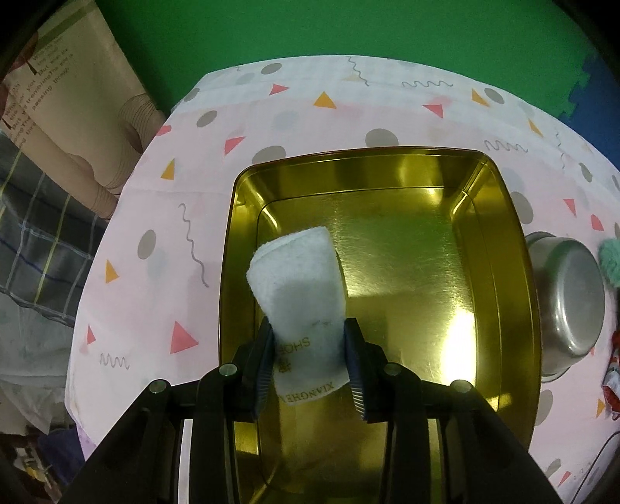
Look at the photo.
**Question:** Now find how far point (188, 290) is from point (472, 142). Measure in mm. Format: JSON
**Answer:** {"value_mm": 293}

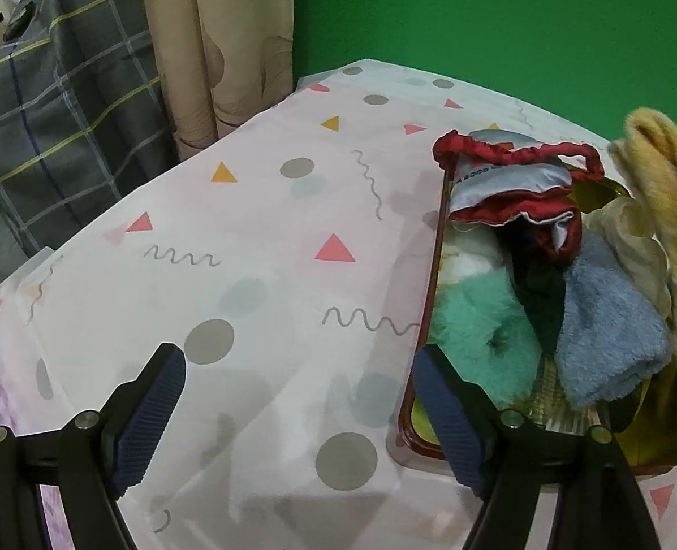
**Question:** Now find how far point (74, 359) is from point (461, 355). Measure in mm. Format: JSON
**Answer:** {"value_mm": 241}

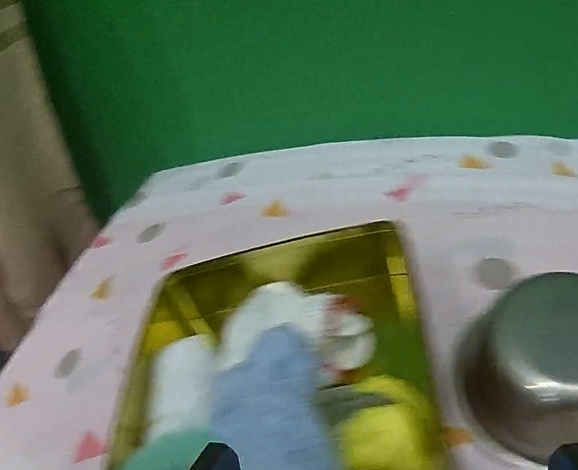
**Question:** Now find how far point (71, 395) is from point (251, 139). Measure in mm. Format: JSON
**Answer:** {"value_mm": 365}

